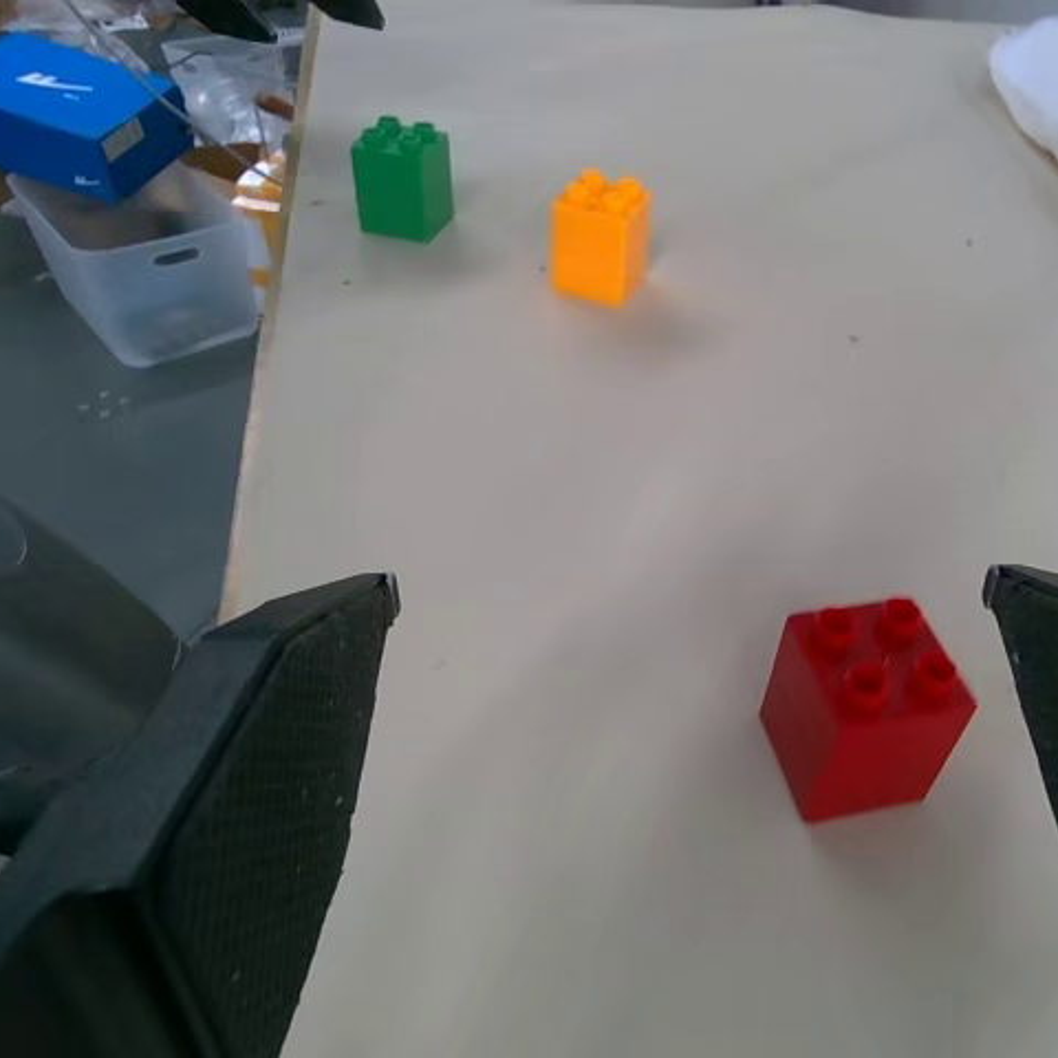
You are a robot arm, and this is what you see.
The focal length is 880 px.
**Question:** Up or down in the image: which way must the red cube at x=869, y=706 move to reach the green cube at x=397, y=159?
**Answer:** up

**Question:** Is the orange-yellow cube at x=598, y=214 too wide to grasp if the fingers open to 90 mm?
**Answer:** no

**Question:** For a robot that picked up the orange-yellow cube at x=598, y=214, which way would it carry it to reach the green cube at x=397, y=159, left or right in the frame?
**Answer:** left

